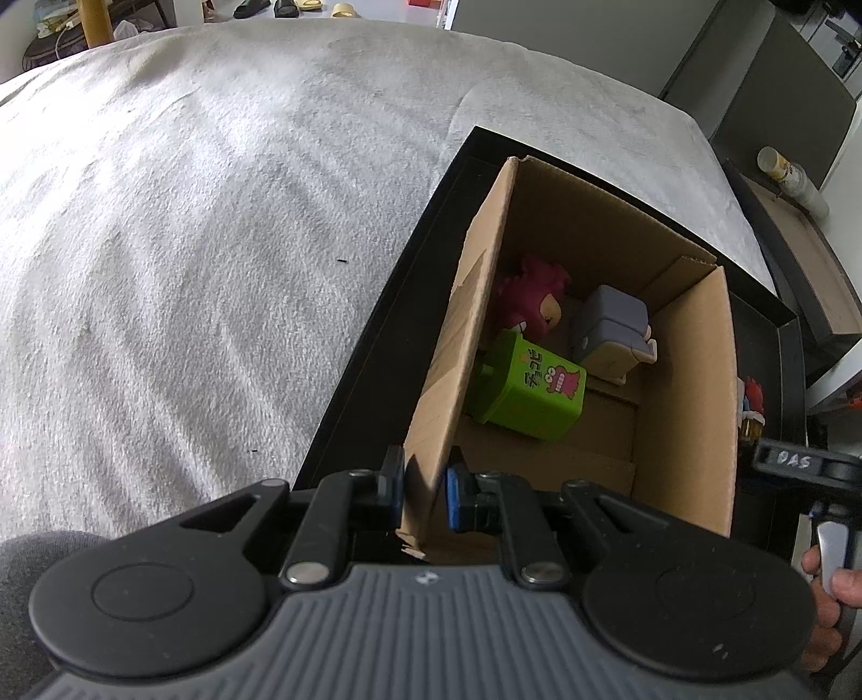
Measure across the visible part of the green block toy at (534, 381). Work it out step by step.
True size ≈ 4.6 cm
Edge pixels: (506, 429), (552, 352)
Size in pixels = √((552 − 506)² + (429 − 352)²) = 90 px
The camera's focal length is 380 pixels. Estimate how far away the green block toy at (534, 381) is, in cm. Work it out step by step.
Depth = focal length × true size ÷ size in pixels = 380 × 4.6 ÷ 90 = 19.4 cm
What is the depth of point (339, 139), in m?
0.272
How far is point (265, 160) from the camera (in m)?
0.248
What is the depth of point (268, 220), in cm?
22.7
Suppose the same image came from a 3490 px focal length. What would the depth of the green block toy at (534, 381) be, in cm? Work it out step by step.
Depth = focal length × true size ÷ size in pixels = 3490 × 4.6 ÷ 90 = 178.4 cm
